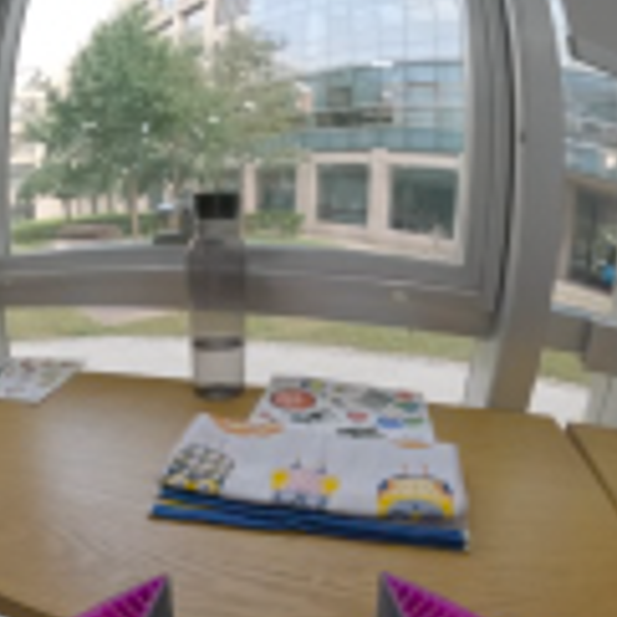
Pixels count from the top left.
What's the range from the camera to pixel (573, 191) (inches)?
22in
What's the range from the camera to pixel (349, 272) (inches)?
23in
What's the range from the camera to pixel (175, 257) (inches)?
24in
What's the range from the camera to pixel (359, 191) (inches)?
23in
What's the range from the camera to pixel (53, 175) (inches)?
24in
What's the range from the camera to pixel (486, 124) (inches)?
22in
